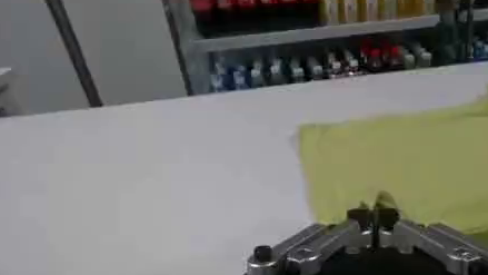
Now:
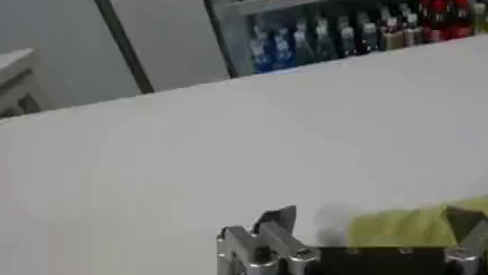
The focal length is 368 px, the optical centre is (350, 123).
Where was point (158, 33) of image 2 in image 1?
[119, 65]
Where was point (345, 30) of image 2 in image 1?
[296, 70]
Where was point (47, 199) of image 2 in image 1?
[60, 165]
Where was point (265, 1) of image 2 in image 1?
[226, 41]
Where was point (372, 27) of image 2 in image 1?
[320, 69]
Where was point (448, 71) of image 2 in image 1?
[357, 94]
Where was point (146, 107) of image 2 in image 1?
[130, 111]
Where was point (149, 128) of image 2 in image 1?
[135, 124]
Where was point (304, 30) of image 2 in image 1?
[260, 68]
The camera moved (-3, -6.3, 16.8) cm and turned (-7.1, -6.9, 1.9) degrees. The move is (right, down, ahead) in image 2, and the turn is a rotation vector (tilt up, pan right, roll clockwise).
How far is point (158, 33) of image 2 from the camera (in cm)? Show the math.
Match in image 1: (119, 65)
Lens distortion: small
With the camera's turn undone = (119, 65) rotated by (7.1, 6.9, -1.9) degrees = (169, 29)
Shift in x = 169 − 158 = 11 px
Pixels from centre = 169 − 350 = -181 px
Depth = (focal length × move right − pixels from centre × move ahead) / shift = (368 × (-3) − (-181) × 16.8) / 11 = (-1104 − (-3040.8)) / 11 = 1936.8 / 11 = 176.1 cm
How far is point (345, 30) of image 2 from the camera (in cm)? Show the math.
Match in image 1: (296, 70)
Lens distortion: small
With the camera's turn undone = (296, 70) rotated by (7.1, 6.9, -1.9) degrees = (337, 24)
Shift in x = 337 − 345 = -8 px, too small to triangulate
Depth ≈ 119.6 cm
